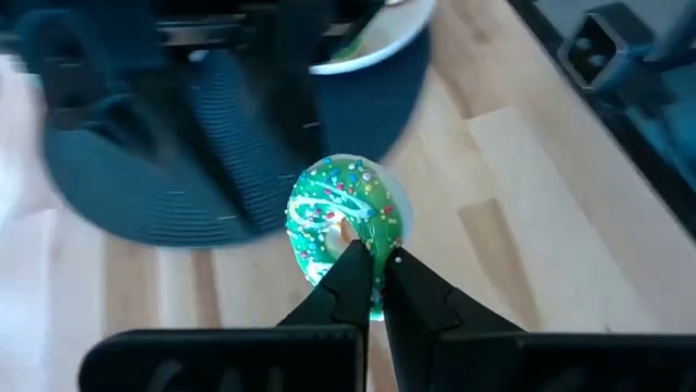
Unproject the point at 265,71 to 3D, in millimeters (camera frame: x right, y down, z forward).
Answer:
(-34, -52, 143)

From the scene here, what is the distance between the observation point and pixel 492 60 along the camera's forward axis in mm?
312

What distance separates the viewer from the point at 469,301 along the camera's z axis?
0.070m

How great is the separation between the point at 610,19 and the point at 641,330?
0.687ft

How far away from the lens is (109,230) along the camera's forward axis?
0.282 m

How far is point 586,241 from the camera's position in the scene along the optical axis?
0.240 meters

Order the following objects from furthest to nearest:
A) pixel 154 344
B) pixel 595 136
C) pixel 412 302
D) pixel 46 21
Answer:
pixel 595 136
pixel 46 21
pixel 412 302
pixel 154 344

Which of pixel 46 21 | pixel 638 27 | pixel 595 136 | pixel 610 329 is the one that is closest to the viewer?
pixel 46 21

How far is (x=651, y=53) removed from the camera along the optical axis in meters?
0.239

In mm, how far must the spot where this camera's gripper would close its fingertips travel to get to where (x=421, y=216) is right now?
157

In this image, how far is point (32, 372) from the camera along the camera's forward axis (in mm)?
243

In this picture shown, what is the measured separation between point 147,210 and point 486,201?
0.267m

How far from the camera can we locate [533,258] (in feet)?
0.786

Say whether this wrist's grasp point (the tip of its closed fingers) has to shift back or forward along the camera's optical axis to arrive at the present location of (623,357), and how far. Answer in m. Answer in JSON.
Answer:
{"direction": "back", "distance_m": 0.073}

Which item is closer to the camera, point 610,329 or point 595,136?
point 610,329

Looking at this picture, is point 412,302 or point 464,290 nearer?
point 412,302

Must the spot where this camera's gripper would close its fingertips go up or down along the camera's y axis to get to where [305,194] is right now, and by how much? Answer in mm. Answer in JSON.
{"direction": "up", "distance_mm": 21}

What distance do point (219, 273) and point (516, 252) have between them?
0.212 metres

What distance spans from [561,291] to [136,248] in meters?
0.310

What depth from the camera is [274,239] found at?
265mm

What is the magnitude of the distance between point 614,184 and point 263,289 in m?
0.265

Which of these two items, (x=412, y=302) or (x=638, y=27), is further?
(x=638, y=27)

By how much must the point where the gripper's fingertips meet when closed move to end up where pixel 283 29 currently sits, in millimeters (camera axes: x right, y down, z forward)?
(-37, -87, 31)

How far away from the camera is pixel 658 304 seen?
0.220 m

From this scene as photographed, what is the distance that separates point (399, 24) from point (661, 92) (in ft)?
0.685

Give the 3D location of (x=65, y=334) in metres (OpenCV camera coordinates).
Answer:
(-0.206, 0.097, 0.252)

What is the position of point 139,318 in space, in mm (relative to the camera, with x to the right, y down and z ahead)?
(-151, 85, 251)
